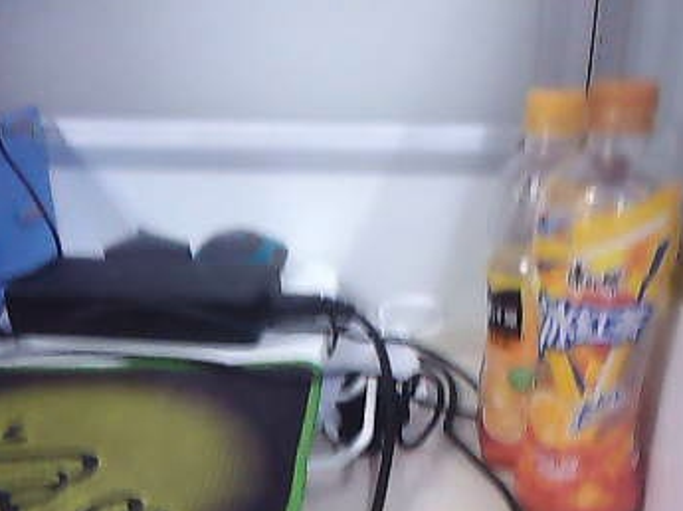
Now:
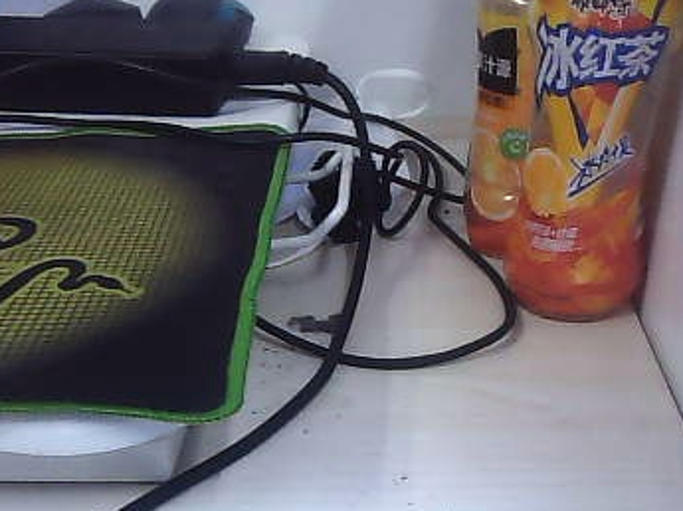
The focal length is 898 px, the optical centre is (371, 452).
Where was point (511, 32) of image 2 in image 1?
[516, 293]
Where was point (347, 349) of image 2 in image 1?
out of view
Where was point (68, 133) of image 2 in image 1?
[124, 367]
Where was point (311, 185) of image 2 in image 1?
[339, 405]
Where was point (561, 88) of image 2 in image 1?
[560, 348]
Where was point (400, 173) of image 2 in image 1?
[419, 396]
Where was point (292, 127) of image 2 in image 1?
[322, 360]
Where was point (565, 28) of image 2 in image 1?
[562, 303]
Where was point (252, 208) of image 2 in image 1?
[288, 447]
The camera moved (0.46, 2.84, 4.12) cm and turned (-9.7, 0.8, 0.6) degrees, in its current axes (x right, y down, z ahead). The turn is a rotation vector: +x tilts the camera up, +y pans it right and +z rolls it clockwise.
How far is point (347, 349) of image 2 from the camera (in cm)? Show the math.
Match in image 1: out of view, so can't triangulate
Depth: about 42.5 cm
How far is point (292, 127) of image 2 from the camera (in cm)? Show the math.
Match in image 1: (322, 360)
Lens distortion: small
With the camera's turn undone = (322, 360) rotated by (9.7, -0.8, -0.6) degrees = (306, 203)
Parallax in y = 203 - 127 = 76 px
Pixels from centre = 203 - 452 = -249 px
Depth = (focal length * move down - pixels from centre * move ahead) / parallax = (898 * 2.84 - (-249) * 4.12) / 76 = (2550.32 - (-1025.88)) / 76 = 3576.2 / 76 = 47.1 cm
